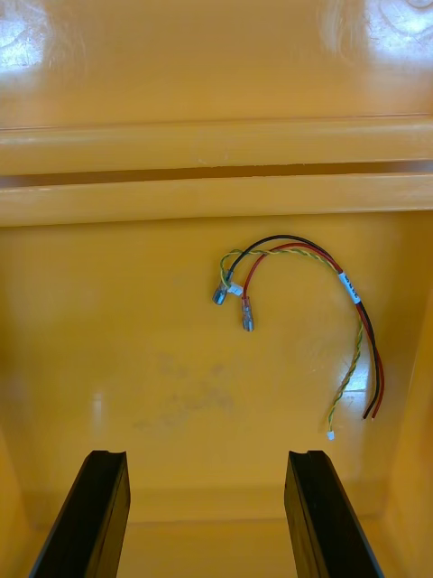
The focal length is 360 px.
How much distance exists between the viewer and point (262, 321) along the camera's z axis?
0.231 m

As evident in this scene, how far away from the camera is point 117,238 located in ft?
0.688

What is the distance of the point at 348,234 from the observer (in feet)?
0.694

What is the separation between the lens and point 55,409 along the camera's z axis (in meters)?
0.255

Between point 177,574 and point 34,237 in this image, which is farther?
point 177,574

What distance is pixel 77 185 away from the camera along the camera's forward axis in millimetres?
137

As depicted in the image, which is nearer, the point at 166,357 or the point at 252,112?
the point at 252,112

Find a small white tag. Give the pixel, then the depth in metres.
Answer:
(350,289), 0.222 metres

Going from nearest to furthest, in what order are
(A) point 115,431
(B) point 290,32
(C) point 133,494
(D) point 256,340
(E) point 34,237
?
(B) point 290,32 → (E) point 34,237 → (D) point 256,340 → (A) point 115,431 → (C) point 133,494

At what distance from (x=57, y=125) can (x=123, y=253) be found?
76 mm

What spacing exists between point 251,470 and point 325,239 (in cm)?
18.8

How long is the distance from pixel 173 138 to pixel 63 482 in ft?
0.913

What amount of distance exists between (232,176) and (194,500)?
26.7 cm

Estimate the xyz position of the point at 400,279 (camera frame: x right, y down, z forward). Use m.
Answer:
(0.121, -0.006, 0.223)

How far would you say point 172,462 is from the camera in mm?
275

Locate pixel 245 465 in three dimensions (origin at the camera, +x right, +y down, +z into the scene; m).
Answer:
(0.029, 0.139, 0.278)

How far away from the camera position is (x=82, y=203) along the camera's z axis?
13.9 centimetres

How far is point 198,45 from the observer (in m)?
0.174
